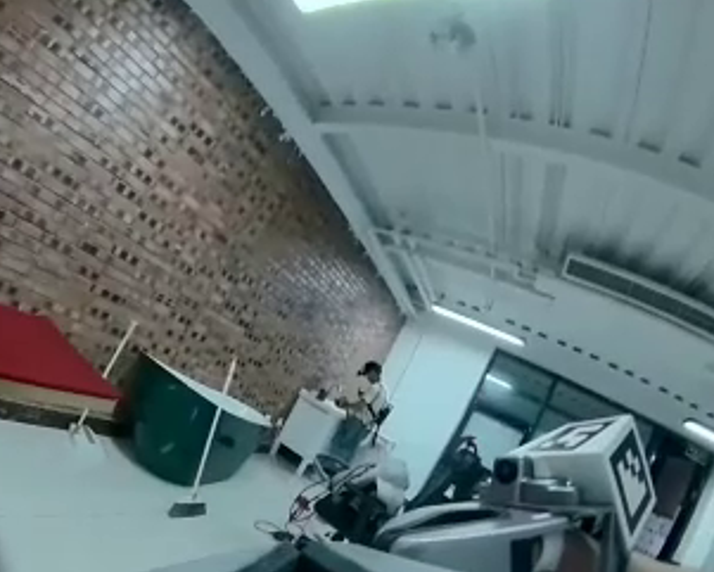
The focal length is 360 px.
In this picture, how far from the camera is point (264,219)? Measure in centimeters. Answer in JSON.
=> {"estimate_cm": 267}
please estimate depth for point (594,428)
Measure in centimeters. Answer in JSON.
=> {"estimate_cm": 22}
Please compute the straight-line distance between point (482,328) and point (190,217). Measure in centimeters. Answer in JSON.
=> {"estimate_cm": 383}
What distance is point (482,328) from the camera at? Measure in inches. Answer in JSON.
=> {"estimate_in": 184}
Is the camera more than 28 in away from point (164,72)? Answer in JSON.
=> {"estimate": true}
